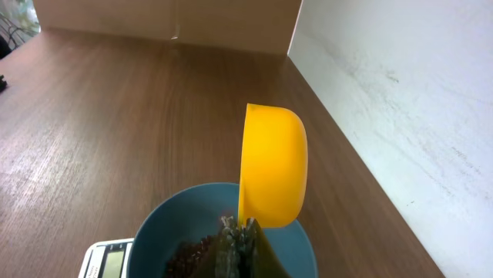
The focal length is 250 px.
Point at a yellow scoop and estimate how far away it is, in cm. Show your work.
Position in the image: (274, 153)
Edge pixels: (268, 227), (279, 107)
Size in the image = √((279 - 268)² + (227 - 107)²) = 121 px
Actual size ≈ 5.8 cm
Depth = focal length × actual size / size in the image = 250 × 5.8 / 121 = 12.0 cm
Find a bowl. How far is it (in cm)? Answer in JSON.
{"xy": [182, 220], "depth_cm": 28.1}
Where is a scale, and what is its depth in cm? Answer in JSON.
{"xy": [106, 255], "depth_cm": 28.6}
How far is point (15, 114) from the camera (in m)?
0.459
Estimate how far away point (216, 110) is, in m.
0.589
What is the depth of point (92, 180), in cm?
38.1
